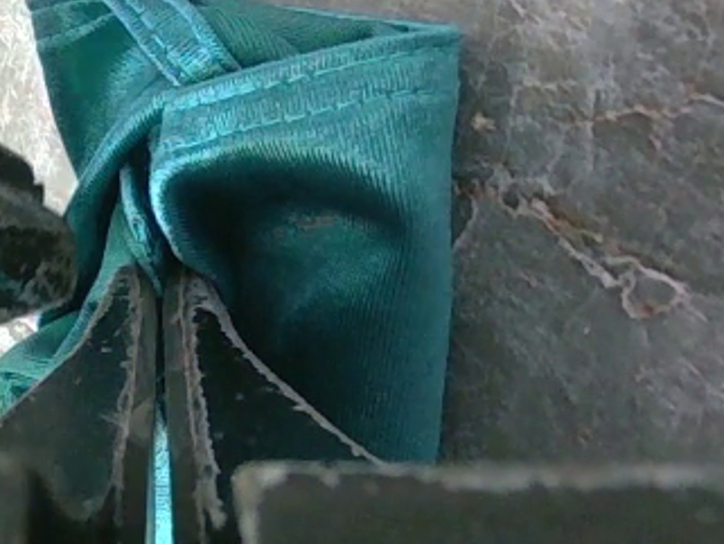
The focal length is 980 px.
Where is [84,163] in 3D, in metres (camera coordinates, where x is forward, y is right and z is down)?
(0.139, -0.041, -0.016)

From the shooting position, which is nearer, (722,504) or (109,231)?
(722,504)

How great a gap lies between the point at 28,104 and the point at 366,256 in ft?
0.406

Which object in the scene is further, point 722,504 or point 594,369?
point 594,369

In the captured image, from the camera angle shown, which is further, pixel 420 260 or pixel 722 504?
pixel 420 260

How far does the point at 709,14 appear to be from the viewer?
106mm

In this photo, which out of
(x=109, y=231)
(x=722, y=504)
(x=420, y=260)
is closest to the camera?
(x=722, y=504)

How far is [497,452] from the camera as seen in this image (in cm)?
12.3

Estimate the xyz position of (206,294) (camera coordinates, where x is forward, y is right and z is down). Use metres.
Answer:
(0.125, -0.020, 0.003)

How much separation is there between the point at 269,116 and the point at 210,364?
0.028 metres

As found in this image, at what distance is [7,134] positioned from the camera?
0.211 m

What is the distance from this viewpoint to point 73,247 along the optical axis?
133mm

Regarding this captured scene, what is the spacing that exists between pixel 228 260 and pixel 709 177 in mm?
55

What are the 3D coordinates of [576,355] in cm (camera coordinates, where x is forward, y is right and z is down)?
(11.6, 2.3, 0.9)

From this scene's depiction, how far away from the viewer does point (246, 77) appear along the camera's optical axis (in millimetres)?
110

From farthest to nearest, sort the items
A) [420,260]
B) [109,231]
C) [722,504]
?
[109,231]
[420,260]
[722,504]

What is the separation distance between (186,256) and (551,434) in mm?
48

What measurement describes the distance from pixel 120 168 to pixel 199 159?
2.1 cm

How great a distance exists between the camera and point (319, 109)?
107mm

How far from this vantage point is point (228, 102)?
10.9 cm

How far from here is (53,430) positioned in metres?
0.083

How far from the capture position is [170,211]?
0.391 feet

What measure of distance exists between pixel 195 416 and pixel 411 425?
0.120 ft
